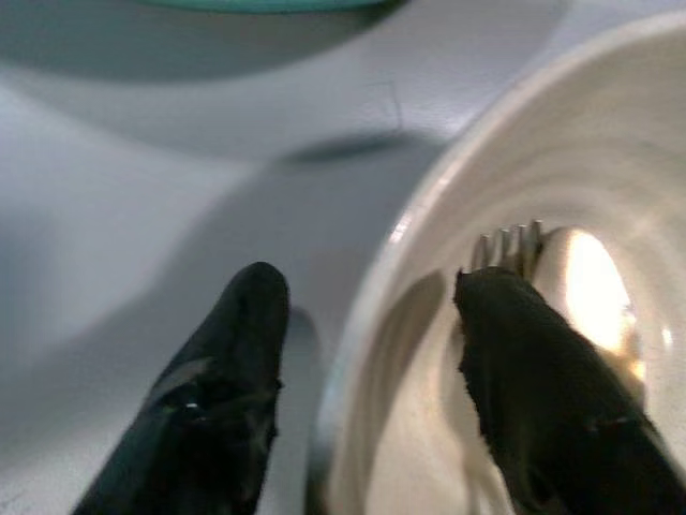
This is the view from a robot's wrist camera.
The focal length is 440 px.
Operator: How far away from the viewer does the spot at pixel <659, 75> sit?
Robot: About 87 millimetres.
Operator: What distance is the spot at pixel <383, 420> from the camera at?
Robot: About 101 millimetres.
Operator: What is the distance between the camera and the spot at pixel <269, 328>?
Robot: About 79 millimetres.
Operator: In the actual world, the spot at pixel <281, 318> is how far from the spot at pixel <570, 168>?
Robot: About 84 millimetres.
